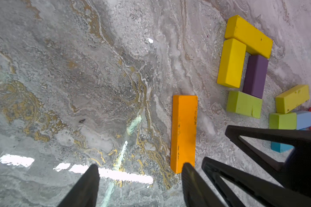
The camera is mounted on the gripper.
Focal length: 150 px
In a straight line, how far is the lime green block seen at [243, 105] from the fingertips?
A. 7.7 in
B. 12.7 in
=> A
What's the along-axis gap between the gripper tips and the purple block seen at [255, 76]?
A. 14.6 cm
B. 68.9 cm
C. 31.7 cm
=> A
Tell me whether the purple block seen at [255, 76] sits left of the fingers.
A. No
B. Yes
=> A
